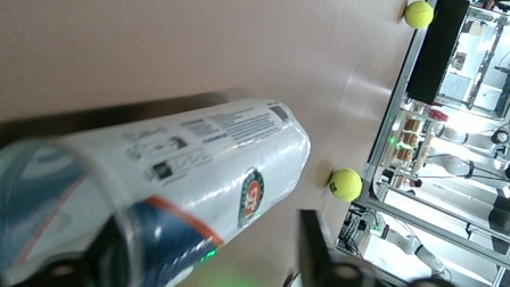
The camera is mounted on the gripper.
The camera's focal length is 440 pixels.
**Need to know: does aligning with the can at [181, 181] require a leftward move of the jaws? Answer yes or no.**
Yes

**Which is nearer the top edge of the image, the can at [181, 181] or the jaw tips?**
The can at [181, 181]

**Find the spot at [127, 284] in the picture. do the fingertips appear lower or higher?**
Higher

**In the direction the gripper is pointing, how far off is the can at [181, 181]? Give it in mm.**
18 mm

